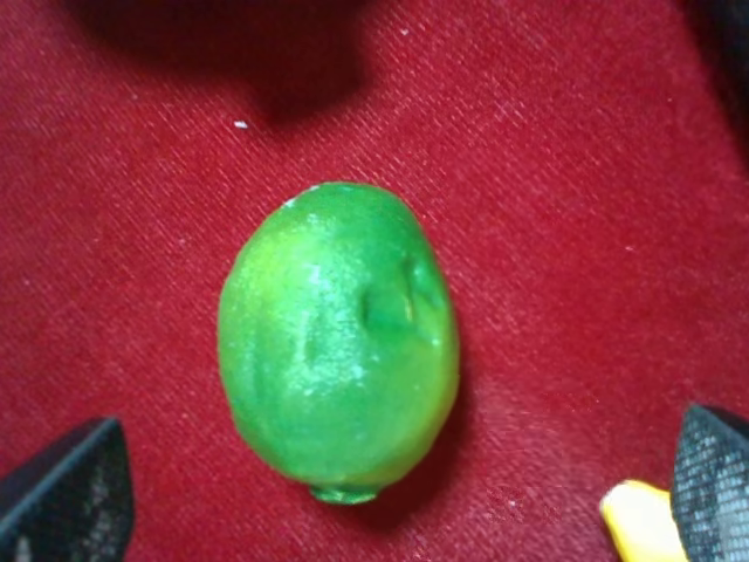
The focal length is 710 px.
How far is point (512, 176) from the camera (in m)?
0.224
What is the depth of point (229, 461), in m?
0.229
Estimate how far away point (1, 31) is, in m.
0.250
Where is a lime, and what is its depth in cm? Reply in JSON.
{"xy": [339, 334], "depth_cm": 16.3}
